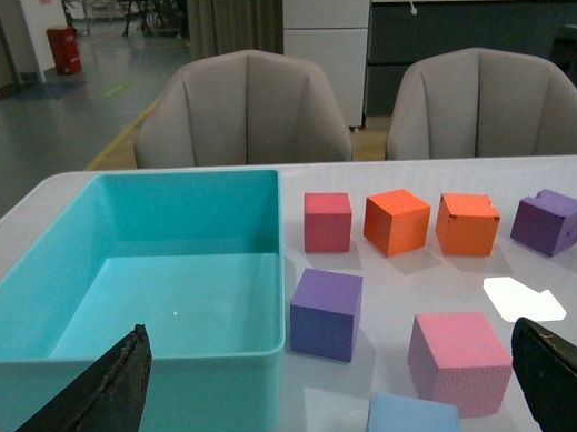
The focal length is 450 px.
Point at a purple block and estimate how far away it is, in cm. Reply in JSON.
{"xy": [324, 312], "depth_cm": 39.1}
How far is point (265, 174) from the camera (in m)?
0.562
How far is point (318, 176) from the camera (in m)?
0.811
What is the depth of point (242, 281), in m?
0.532
